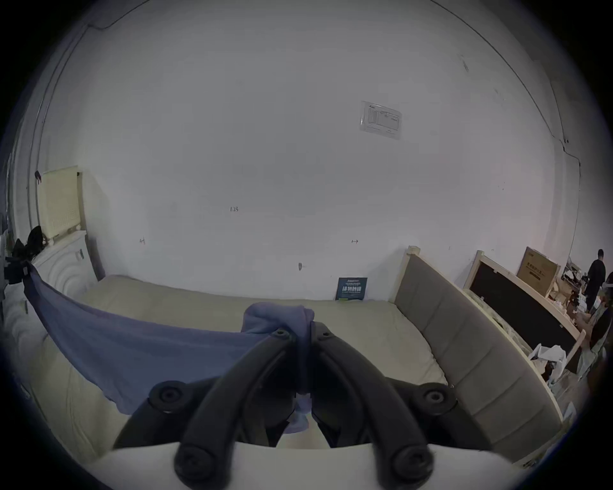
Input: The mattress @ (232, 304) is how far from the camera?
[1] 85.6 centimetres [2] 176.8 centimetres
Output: 1
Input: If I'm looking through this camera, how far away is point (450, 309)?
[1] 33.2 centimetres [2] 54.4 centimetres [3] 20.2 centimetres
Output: 2
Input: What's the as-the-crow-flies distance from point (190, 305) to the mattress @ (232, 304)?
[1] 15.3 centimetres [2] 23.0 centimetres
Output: 2
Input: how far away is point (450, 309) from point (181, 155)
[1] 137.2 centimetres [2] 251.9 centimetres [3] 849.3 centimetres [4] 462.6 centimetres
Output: 1
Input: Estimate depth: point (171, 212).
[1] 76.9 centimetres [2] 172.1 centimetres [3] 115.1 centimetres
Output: 1
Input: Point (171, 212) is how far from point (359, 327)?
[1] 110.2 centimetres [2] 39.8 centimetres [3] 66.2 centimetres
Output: 1
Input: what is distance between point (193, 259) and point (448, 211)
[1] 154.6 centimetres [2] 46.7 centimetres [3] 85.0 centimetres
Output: 1
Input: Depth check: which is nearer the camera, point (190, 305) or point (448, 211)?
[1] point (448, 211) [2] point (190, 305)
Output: 2
